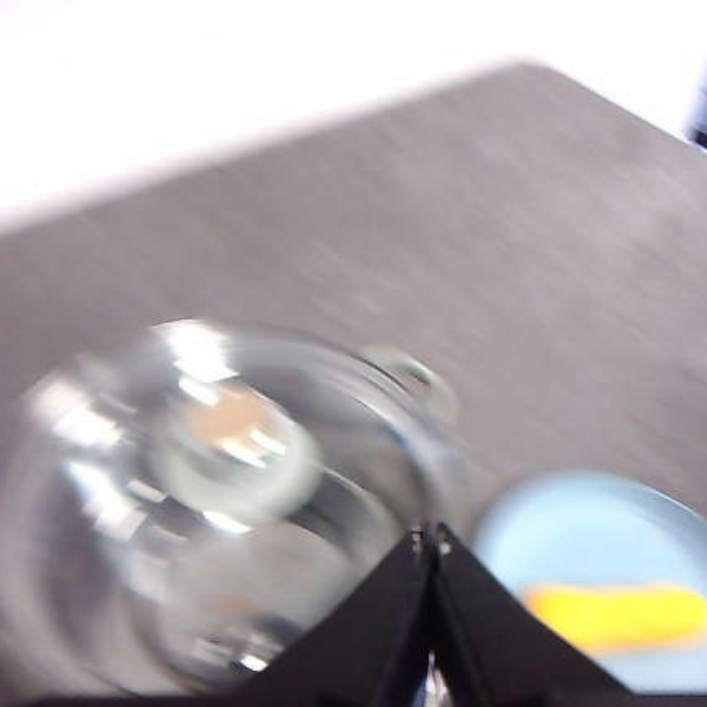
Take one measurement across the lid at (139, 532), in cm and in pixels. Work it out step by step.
Actual size ≈ 23.6 cm
Edges: (0, 638), (367, 362)
Size in pixels = √((367 − 0)² + (638 − 362)²) = 459 px
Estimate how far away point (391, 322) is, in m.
0.694
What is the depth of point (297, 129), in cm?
88.7
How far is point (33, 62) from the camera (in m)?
0.657
